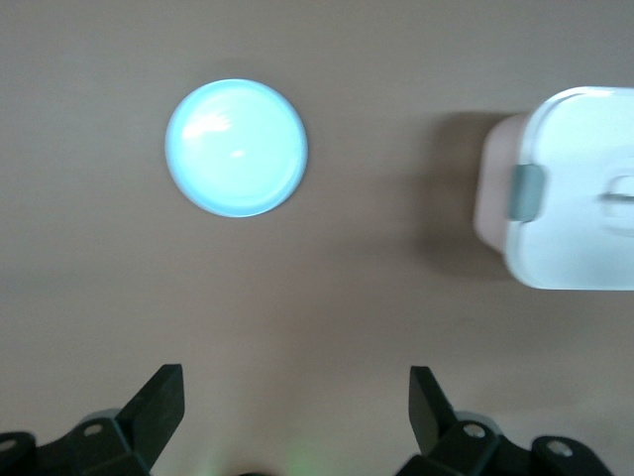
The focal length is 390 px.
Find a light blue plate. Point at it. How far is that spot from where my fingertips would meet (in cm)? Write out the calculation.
Where the fingertips would meet: pixel (296, 387), depth ≈ 16.4 cm
Light blue plate: pixel (236, 148), depth ≈ 53.2 cm
Forward = object depth − fingertip depth = 53.2 − 16.4 = 36.8 cm
Right of the fingertips ≈ -10.6 cm
Down from the fingertips ≈ -19.3 cm
Total distance = √(forward² + right² + down²) = √(36.8² + (-10.6)² + (-19.3)²) = 42.9 cm
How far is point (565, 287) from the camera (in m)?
0.475
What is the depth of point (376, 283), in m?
0.611
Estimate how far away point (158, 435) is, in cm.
12.9
